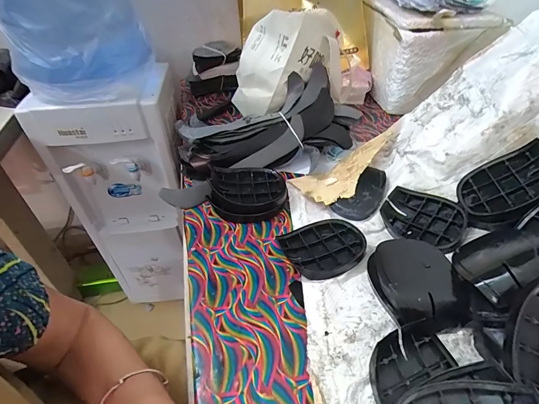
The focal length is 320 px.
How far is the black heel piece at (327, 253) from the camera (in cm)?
45.9
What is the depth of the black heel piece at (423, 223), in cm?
47.0
